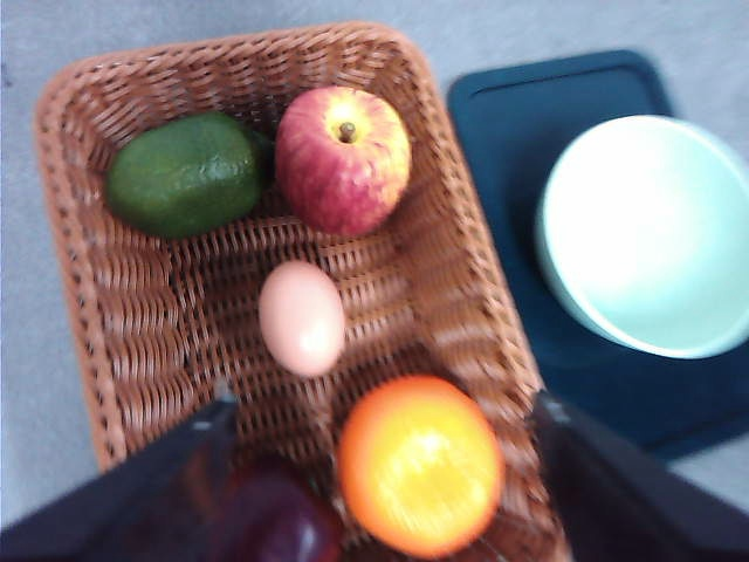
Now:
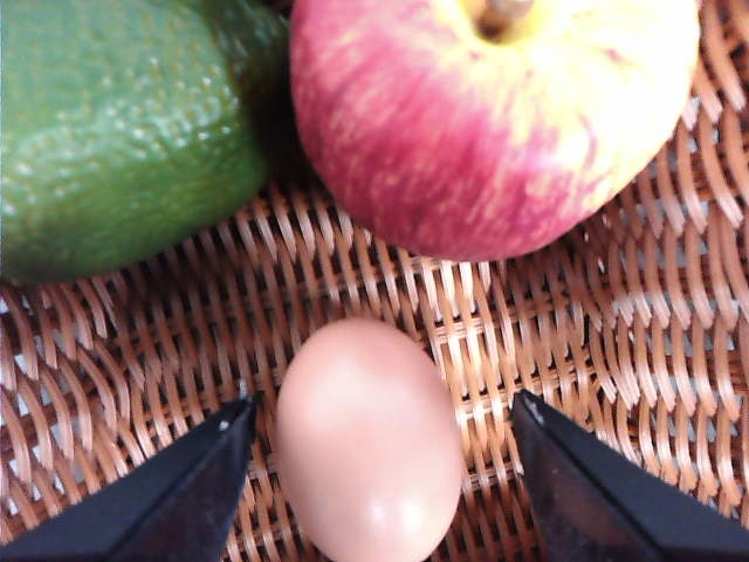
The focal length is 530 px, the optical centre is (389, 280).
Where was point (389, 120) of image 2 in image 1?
[309, 159]
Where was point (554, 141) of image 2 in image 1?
[361, 167]
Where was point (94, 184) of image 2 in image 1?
[198, 186]
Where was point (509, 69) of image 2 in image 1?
[346, 146]
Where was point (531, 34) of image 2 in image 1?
[355, 140]
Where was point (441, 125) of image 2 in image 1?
[325, 161]
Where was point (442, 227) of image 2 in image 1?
[329, 199]
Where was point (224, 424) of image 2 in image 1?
on the gripper
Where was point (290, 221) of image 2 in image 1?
[264, 230]
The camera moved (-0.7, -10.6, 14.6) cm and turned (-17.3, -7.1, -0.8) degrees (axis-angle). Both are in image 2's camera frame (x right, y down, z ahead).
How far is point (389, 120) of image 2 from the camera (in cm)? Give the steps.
In image 1: (309, 159)
Lens distortion: small
Without the rotation = (309, 159) rotated by (17.3, 7.1, 0.8) degrees = (373, -26)
Disparity in y = -26 - 120 = -146 px
Pixels from centre = -26 - 280 = -306 px
Depth = (focal length · move down - pixels from centre · move ahead) / disparity = (530 · (-10.6) - (-306) · 14.6) / (-146) = (-5618 - (-4467.6)) / (-146) = -1150.4 / (-146) = 7.9 cm
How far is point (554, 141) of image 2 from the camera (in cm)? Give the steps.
In image 1: (361, 167)
Lens distortion: small
Without the rotation = (361, 167) rotated by (17.3, 7.1, 0.8) degrees = (431, -18)
Disparity in y = -18 - 141 = -159 px
Pixels from centre = -18 - 280 = -298 px
Depth = (focal length · move down - pixels from centre · move ahead) / disparity = (530 · (-10.6) - (-298) · 14.6) / (-159) = (-5618 - (-4350.8)) / (-159) = -1267.2 / (-159) = 8.0 cm
